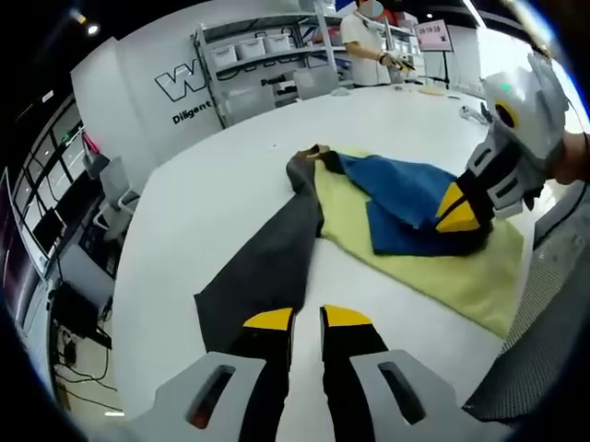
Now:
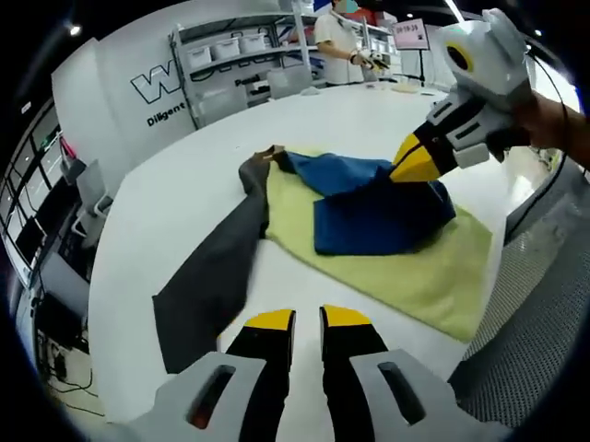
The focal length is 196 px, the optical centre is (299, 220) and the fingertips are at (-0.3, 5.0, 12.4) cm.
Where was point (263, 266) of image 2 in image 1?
[321, 265]
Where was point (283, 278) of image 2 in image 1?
[343, 277]
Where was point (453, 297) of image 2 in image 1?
[492, 297]
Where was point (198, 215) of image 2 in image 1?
[243, 212]
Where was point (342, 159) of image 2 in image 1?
[390, 162]
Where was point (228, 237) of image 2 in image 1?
[282, 234]
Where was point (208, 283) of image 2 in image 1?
[262, 281]
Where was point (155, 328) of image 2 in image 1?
[196, 328]
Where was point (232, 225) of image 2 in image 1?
[285, 223]
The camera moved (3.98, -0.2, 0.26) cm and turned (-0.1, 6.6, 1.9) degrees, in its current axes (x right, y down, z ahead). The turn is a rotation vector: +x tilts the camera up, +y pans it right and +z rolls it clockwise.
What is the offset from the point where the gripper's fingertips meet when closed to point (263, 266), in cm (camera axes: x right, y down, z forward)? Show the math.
Same point in image 1: (321, 265)
Lens distortion: small
Without the rotation = (321, 265) rotated by (0.1, -6.6, -1.9) degrees = (300, 264)
Parallax in x = 300 - 263 = 37 px
Pixels from centre = 300 - 299 = 1 px
Depth = (focal length · move right - pixels from centre · move ahead) / parallax = (196 · 3.98 - 1 · 0.26) / 37 = (780.08 - 0.26) / 37 = 779.82 / 37 = 21.1 cm
Right of the camera ≈ -4.1 cm
Down from the camera ≈ 5.1 cm
From the fingertips = (right, down, depth) - fingertips = (-4.1, 5.1, 21.1) - (-0.3, 5.0, 12.4) = (-3.8, 0.1, 8.7) cm
Between the fingers? no
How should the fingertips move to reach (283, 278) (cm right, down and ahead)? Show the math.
Same point in image 1: (343, 277)
Lens distortion: small
Without the rotation = (343, 277) rotated by (0.1, -6.6, -1.9) degrees = (322, 274)
Parallax in x = 322 - 283 = 39 px
Pixels from centre = 322 - 299 = 23 px
Depth = (focal length · move right - pixels from centre · move ahead) / parallax = (196 · 3.98 - 23 · 0.26) / 39 = (780.08 - 5.98) / 39 = 774.1 / 39 = 19.8 cm
Right of the camera ≈ -1.7 cm
Down from the camera ≈ 6.0 cm
From the fingertips = (right, down, depth) - fingertips = (-1.7, 6.0, 19.8) - (-0.3, 5.0, 12.4) = (-1.4, 1.0, 7.4) cm
Between the fingers? no
